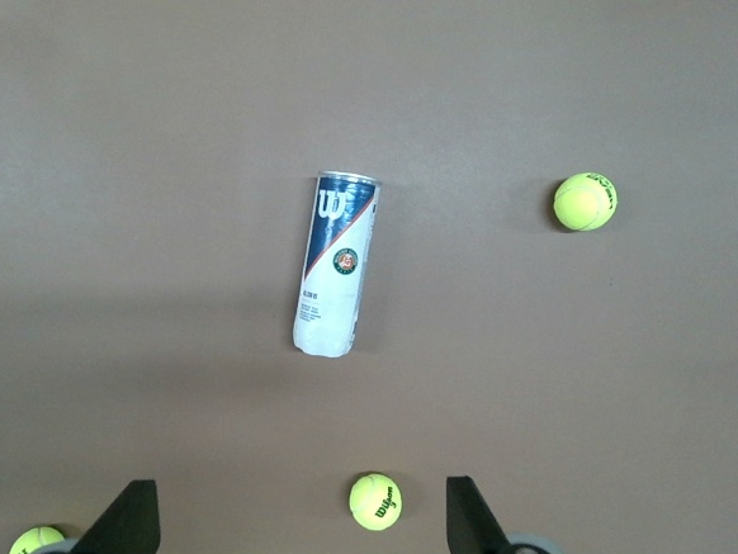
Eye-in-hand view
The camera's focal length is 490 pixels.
### How far the fingers are from the can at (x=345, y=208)?
(A) 0.185 m
(B) 0.416 m
(C) 0.277 m
(B)

